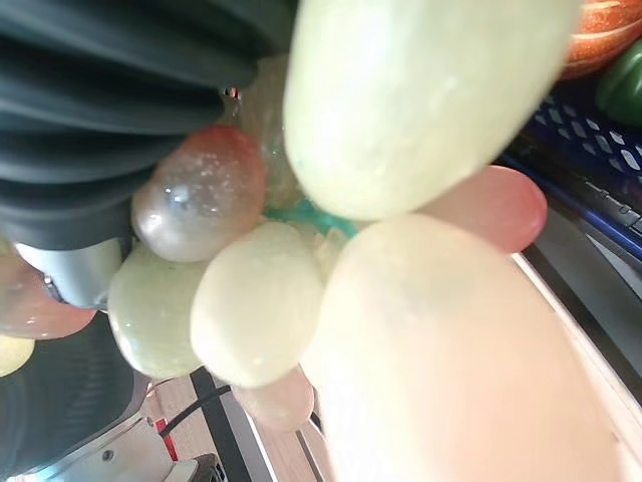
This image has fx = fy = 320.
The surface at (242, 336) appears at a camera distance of 65 millimetres.
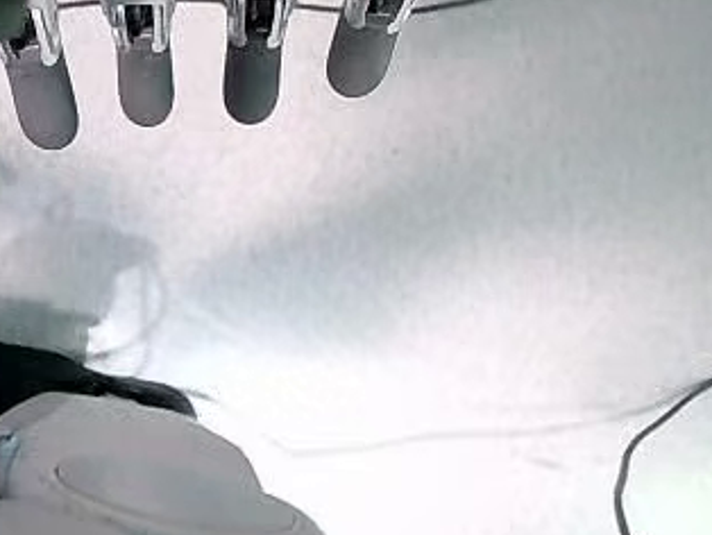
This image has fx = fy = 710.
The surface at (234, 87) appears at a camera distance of 175 millimetres.
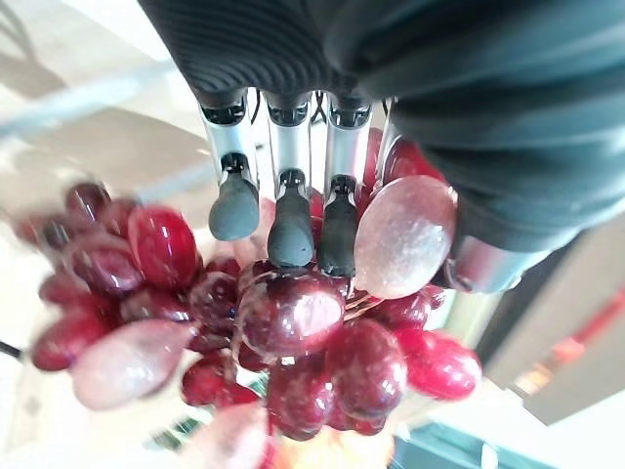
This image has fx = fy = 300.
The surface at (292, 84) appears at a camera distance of 69 millimetres.
